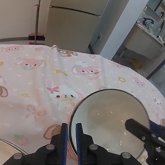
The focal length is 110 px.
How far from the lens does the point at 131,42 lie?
1.350 m

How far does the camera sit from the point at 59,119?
0.195 meters

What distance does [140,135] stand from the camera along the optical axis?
4.35 inches

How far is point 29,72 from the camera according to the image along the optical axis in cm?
24.2

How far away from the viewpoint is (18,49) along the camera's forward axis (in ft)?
0.930

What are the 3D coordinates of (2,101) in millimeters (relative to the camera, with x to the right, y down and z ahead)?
(-166, 35, 174)

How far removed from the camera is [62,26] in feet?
3.211

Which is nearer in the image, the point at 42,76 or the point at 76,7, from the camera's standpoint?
the point at 42,76

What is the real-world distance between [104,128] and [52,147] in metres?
0.111

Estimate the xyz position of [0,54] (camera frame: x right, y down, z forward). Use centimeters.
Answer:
(-24.5, -10.0, 24.9)

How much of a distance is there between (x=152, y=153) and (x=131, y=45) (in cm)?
159.8

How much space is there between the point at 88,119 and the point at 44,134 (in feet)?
0.287

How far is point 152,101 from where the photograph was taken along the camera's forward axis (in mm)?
355

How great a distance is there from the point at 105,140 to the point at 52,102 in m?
0.129

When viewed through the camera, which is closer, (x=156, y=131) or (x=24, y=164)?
(x=24, y=164)

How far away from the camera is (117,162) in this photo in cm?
5.7

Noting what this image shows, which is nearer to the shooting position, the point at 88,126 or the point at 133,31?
the point at 88,126
